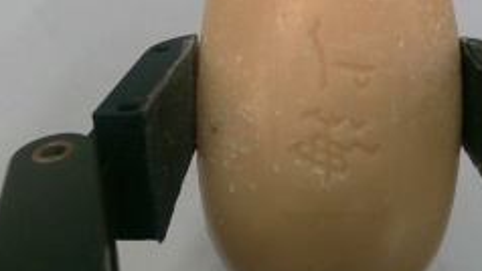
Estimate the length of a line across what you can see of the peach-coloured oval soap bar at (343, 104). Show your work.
Physical size ≈ 5.3 cm
Endpoints: (199, 104), (458, 104)
Apparent size = 458 − 199 = 259 px
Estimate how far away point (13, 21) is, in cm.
18.5
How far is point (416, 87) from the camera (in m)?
0.084
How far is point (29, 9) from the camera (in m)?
0.187
